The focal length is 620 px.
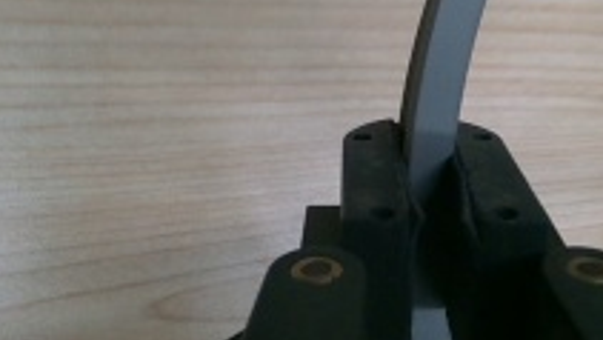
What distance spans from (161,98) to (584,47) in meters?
0.133

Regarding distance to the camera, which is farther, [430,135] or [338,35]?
[338,35]

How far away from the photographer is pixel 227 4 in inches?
6.21

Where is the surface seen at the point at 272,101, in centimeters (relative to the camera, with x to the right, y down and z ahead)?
(-0.7, -1.8, 16.6)

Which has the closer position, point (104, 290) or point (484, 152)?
point (484, 152)

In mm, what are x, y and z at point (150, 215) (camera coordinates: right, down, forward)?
(-38, 11, 163)

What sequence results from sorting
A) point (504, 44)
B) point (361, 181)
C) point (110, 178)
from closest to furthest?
point (361, 181)
point (110, 178)
point (504, 44)

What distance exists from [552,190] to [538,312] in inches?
5.39

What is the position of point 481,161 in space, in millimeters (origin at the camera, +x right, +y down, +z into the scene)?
(27, -1, 90)

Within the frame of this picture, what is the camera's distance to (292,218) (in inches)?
6.83

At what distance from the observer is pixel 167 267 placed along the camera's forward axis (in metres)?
0.166

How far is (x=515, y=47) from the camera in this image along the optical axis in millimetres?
184

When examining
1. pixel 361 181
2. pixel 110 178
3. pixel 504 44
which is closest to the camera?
pixel 361 181

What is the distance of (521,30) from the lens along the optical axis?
0.602 ft

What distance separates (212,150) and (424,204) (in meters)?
0.082

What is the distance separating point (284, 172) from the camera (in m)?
0.170

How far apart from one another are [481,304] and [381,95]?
10.5 centimetres

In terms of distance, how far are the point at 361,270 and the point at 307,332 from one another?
0.013 metres

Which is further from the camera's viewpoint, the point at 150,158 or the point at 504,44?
the point at 504,44

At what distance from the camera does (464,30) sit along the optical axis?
0.287ft

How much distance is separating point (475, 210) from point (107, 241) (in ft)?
0.358

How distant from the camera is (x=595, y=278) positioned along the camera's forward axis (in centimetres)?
7.1

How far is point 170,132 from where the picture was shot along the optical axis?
0.160 m
